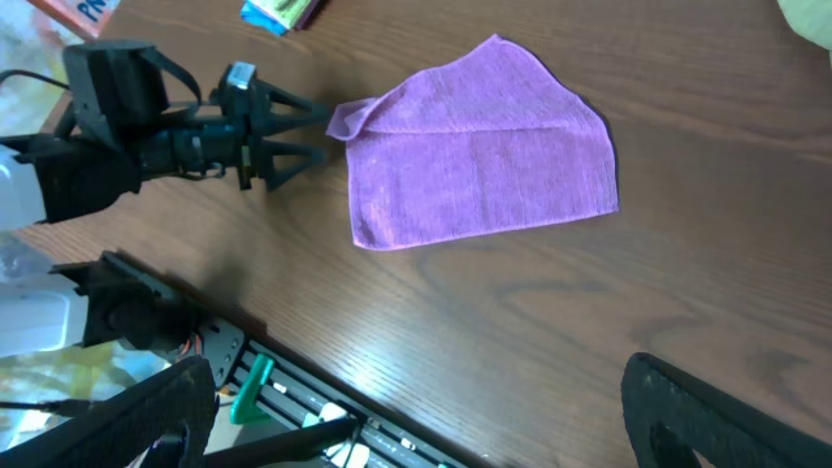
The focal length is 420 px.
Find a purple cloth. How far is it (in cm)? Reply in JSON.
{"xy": [481, 157], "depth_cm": 48.5}
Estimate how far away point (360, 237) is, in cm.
50.2
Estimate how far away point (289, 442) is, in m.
0.330
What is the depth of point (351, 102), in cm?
57.0
